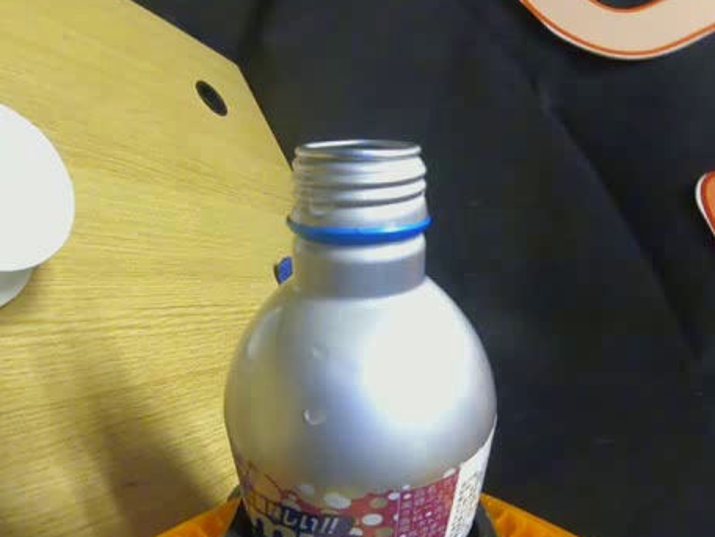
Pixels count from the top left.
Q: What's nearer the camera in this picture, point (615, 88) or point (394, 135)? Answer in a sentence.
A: For point (615, 88) versus point (394, 135), closer to the camera is point (615, 88).
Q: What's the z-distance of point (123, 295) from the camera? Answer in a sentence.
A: The depth of point (123, 295) is 0.244 metres.
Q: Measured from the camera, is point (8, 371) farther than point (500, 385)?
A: no
